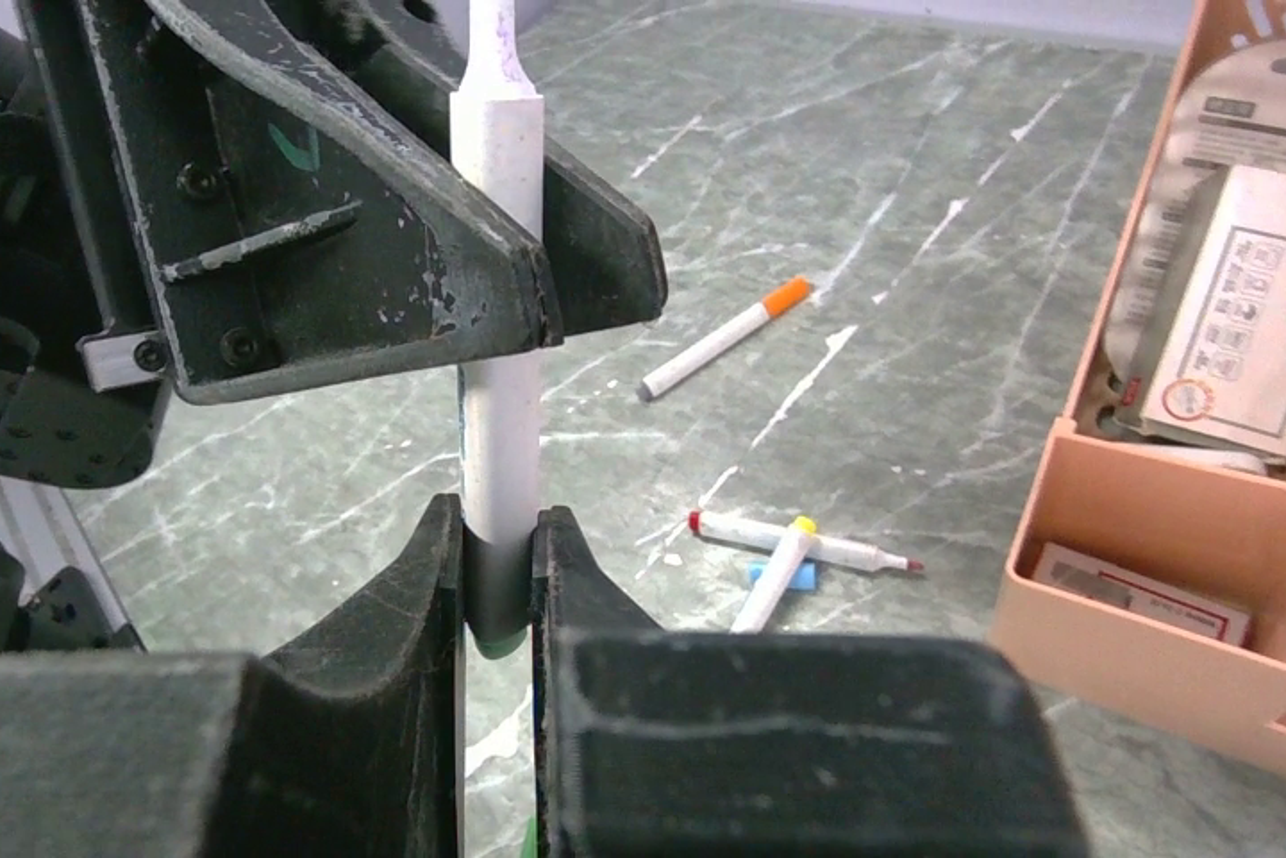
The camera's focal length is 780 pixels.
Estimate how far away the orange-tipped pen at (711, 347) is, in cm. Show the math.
Physical size ≈ 12.5 cm
Endpoints: (639, 395), (809, 282)
Size in pixels = √((809 - 639)² + (395 - 282)²) = 204 px
Depth = focal length · physical size / size in pixels = 780 · 12.5 / 204 = 47.8 cm
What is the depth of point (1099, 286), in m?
0.409
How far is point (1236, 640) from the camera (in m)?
0.287
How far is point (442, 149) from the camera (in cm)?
13.4
